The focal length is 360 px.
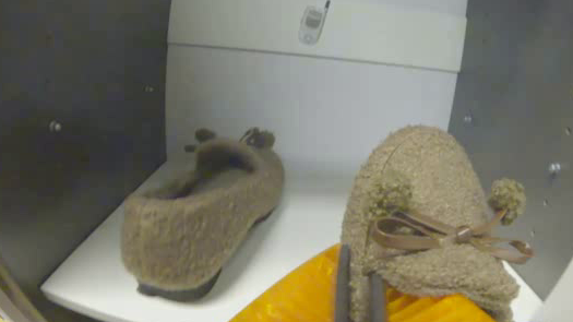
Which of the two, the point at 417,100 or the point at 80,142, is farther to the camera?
the point at 417,100

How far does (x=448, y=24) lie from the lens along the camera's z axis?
34.8cm

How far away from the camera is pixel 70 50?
0.666ft

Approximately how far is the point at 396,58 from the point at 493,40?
116 mm

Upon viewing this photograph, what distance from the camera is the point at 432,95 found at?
0.383 m

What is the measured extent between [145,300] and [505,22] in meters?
0.377

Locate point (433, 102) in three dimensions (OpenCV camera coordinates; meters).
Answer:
(0.171, -0.077, 0.386)

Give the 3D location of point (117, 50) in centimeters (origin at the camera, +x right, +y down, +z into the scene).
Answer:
(-15.0, -9.9, 27.1)

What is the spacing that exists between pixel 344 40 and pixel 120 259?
0.325 metres

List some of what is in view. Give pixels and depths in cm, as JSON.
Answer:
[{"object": "cabinet shelf", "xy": [90, 277], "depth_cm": 20.0}]

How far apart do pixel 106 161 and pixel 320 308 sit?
25.0 centimetres

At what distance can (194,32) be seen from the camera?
37.1 centimetres

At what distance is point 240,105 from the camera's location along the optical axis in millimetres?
404

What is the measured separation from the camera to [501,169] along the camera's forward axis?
26.4cm

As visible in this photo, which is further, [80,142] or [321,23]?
[321,23]

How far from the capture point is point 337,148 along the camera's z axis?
418 mm

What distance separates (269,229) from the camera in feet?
0.976

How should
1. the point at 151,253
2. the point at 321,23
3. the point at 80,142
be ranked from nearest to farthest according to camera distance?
the point at 151,253
the point at 80,142
the point at 321,23
